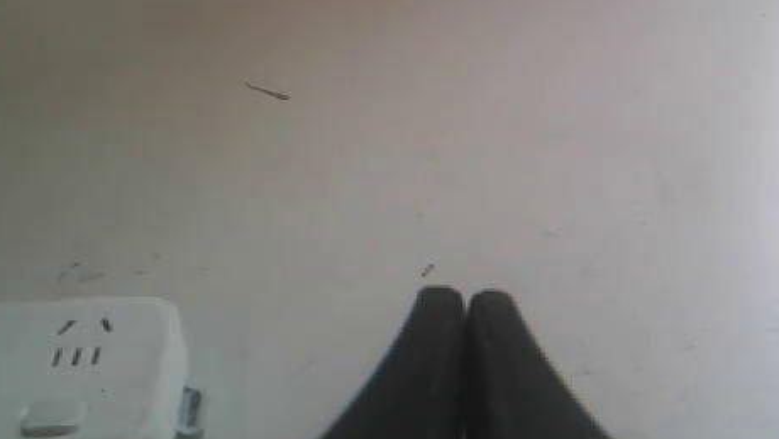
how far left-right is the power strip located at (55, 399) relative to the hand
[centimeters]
left: 13.5

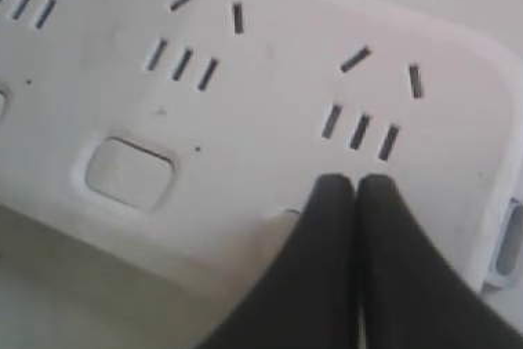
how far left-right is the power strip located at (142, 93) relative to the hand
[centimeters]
left: 3.7

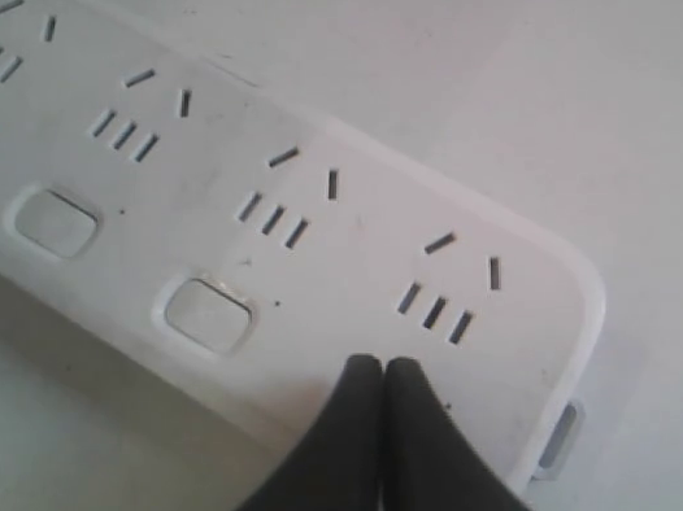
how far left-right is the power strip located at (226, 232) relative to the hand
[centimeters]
left: 3.2

